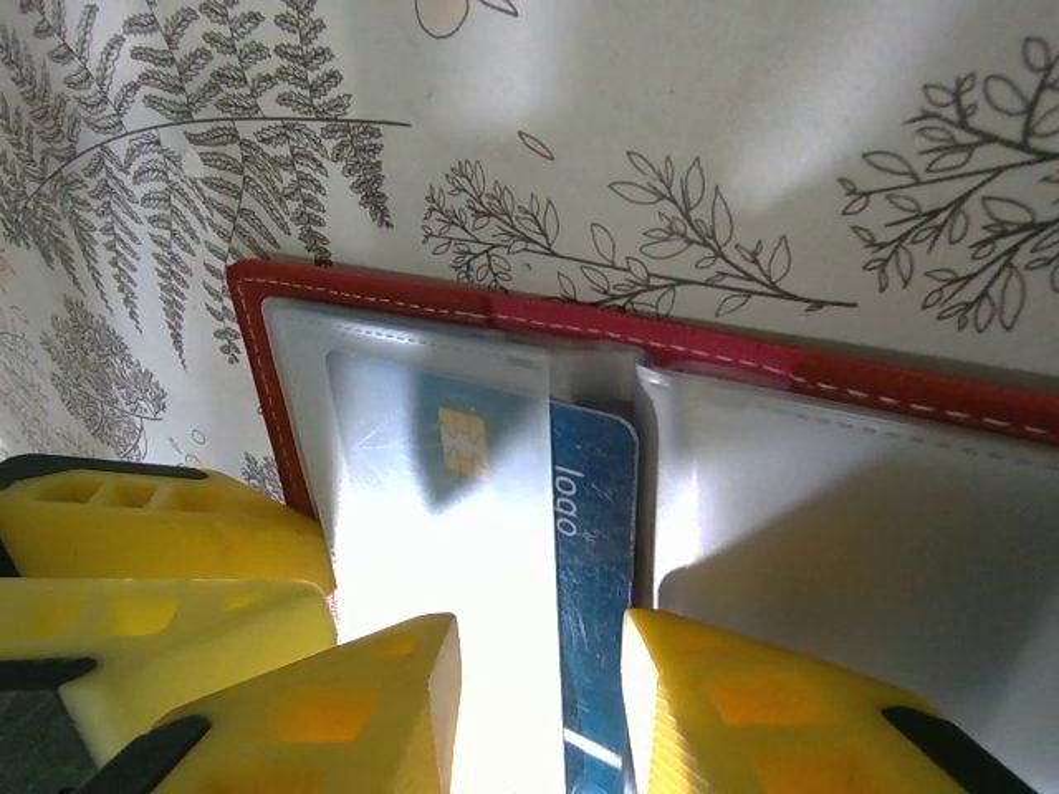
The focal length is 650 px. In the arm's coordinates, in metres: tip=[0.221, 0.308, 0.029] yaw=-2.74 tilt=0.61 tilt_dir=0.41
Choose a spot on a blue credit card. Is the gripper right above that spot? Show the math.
Blue credit card: pixel (594, 498)
Going straight down, the gripper lands at: (576, 603)
Gap right in the picture ~ 0.002 m
Gap up in the picture ~ 0.021 m
Picture right, in the arm's axes = (cos(yaw), sin(yaw)) = (cos(-2.74), sin(-2.74)) = (-0.920, -0.391)
Picture up, in the arm's axes = (-sin(yaw), cos(yaw)) = (0.391, -0.920)
Move = gap right * picture right + gap up * picture up = 0.002 * (-0.920, -0.391) + 0.021 * (0.391, -0.920) = (0.006, -0.020) m
New position = tip + move = (0.221, 0.308) + (0.006, -0.020) = (0.227, 0.288) m
Length of the move = sqrt(0.006**2 + (-0.020)**2) = 0.021 m
Lined up (within 0.02 m)? 0.021 >= 0.02, so no
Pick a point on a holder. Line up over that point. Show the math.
Holder: pixel (745, 346)
Going straight down, the gripper lands at: (576, 603)
Gap right in the picture ~ 0.019 m
Gap up in the picture ~ 0.044 m
Picture right, in the arm's axes = (cos(yaw), sin(yaw)) = (cos(-2.74), sin(-2.74)) = (-0.920, -0.391)
Picture up, in the arm's axes = (-sin(yaw), cos(yaw)) = (0.391, -0.920)
Move = gap right * picture right + gap up * picture up = 0.019 * (-0.920, -0.391) + 0.044 * (0.391, -0.920) = (0.000, -0.048) m
New position = tip + move = (0.221, 0.308) + (0.000, -0.048) = (0.221, 0.260) m
Length of the move = sqrt(0.000**2 + (-0.048)**2) = 0.048 m
Lined up before moving (within 0.02 m)? 0.048 >= 0.02, so no
